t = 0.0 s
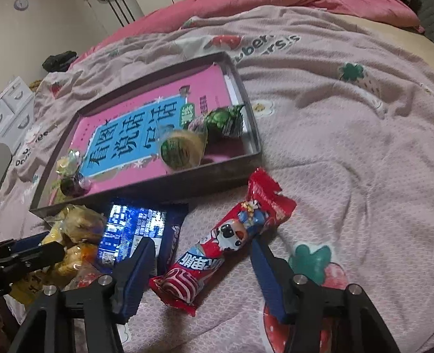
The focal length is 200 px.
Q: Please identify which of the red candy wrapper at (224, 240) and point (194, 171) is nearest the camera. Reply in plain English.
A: It looks like the red candy wrapper at (224, 240) is nearer.
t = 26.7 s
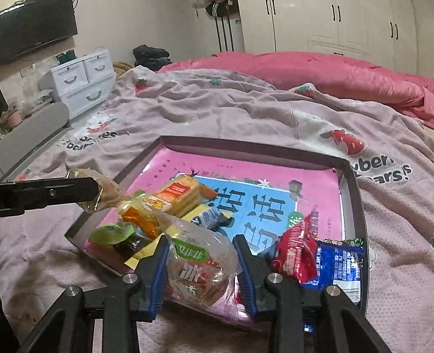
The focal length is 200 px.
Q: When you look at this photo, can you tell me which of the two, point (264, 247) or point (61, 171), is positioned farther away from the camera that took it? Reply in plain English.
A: It would be point (61, 171).
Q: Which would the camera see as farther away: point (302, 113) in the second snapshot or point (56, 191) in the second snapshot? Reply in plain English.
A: Point (302, 113) in the second snapshot is further away.
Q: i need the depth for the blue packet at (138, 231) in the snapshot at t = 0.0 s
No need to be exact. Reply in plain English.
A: 14 cm or so.
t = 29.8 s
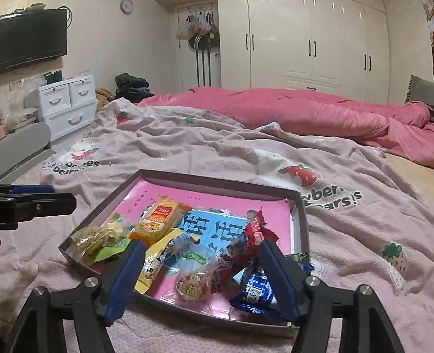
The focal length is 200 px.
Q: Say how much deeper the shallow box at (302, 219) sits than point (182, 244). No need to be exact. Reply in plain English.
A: 4 cm more distance.
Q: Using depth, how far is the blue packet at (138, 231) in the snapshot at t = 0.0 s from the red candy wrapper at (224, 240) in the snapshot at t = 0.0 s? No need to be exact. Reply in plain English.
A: roughly 7 cm
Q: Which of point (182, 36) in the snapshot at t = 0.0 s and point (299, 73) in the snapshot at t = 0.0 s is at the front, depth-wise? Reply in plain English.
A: Point (299, 73) in the snapshot at t = 0.0 s sits closer.
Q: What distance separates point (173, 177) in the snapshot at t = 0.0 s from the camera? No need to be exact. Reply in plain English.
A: Approximately 15 cm.
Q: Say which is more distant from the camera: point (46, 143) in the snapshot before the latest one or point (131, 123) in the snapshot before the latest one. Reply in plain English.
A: I'd go with point (46, 143) in the snapshot before the latest one.
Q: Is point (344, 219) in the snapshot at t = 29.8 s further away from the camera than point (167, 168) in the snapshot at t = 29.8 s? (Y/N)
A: N
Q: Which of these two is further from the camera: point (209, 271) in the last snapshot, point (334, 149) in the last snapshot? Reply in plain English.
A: Point (334, 149) in the last snapshot.
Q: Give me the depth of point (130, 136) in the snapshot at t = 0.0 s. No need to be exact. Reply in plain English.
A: 24 cm or so.
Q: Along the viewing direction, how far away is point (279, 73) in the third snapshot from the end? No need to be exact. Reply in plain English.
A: It's roughly 23 cm from the lens.
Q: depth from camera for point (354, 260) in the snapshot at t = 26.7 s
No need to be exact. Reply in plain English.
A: Roughly 10 cm.
